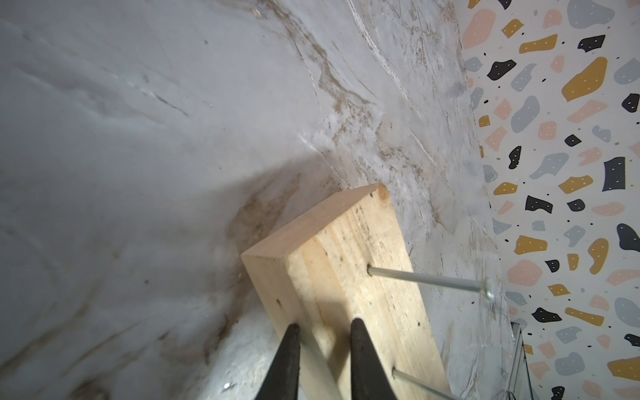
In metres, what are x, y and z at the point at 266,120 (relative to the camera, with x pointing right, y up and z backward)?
(-0.027, 0.045, -0.124)

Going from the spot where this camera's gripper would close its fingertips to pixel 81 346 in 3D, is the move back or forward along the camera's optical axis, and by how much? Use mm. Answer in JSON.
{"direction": "back", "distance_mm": 24}

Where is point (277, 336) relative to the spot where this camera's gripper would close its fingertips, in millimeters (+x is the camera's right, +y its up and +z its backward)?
(-20, -11, -20)

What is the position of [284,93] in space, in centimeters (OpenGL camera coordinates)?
(-1.9, 6.3, -13.3)

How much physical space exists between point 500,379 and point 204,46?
556 mm

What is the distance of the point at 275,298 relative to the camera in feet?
0.31

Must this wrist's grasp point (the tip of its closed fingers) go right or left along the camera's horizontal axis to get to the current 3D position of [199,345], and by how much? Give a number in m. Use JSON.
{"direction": "left", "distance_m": 0.048}

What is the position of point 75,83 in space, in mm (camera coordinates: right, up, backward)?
(-81, 39, -76)

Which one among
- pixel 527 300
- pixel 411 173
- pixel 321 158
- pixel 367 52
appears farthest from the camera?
pixel 527 300

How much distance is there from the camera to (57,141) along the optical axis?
0.236ft

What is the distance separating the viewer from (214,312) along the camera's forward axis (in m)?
0.10

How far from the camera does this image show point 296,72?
141 mm

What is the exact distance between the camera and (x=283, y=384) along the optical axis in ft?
0.21

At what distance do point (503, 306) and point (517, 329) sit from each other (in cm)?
13.5

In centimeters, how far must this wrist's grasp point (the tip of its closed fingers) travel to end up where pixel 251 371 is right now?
3.8

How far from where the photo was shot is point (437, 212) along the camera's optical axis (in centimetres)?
26.9

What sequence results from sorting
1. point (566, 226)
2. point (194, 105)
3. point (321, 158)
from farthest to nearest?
point (566, 226)
point (321, 158)
point (194, 105)

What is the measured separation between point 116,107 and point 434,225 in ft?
0.91

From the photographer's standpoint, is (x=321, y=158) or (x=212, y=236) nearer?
(x=212, y=236)

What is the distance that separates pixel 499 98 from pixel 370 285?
549 mm

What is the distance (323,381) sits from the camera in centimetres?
9.4

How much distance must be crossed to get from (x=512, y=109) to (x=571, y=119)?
0.285ft

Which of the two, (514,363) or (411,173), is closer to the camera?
(411,173)

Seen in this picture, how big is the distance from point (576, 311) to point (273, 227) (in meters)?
0.66

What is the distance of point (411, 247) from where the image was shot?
0.711 feet

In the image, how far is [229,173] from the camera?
0.11 metres

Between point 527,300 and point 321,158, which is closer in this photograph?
point 321,158
